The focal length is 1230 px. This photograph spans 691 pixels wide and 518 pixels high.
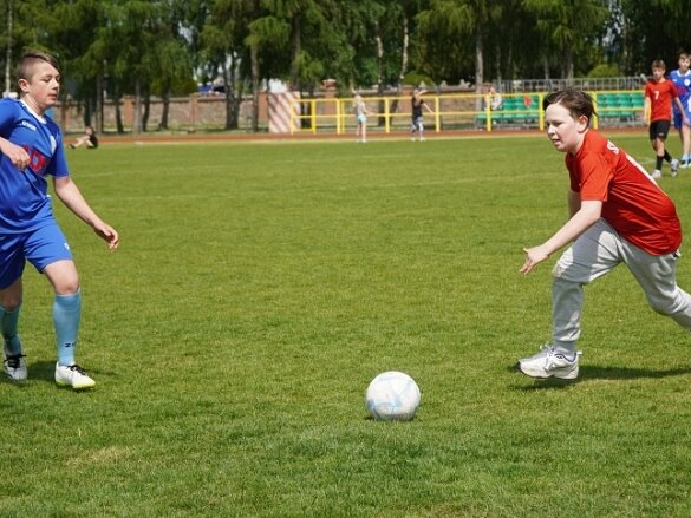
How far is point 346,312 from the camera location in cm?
960

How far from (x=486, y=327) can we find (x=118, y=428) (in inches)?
132

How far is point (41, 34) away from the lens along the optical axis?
212 feet

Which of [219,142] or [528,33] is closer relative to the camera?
[219,142]

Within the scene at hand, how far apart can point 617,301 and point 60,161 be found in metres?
4.57

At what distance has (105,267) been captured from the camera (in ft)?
42.2

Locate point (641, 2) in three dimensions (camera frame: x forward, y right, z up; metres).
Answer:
(54.56, 13.21, 11.42)

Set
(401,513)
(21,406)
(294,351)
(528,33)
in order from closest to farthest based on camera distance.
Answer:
1. (401,513)
2. (21,406)
3. (294,351)
4. (528,33)

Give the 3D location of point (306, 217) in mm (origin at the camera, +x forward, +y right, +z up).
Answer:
(16777, -531, 564)

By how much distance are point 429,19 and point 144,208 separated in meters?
41.0

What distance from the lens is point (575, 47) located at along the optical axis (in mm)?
57416

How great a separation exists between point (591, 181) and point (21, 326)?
505 centimetres

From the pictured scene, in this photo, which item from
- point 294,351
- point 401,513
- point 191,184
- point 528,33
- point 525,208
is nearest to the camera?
point 401,513

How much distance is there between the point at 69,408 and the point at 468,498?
9.09ft

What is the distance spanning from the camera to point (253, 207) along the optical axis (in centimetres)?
1857

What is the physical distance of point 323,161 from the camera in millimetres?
30671

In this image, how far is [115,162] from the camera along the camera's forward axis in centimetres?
3418

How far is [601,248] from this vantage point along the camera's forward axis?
6.86 metres

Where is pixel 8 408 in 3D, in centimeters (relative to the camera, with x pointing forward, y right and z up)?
(681, -186, -83)

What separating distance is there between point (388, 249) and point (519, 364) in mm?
6277

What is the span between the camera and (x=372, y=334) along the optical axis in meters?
8.62

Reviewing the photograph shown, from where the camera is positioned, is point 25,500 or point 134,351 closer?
point 25,500

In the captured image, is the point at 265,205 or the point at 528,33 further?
the point at 528,33
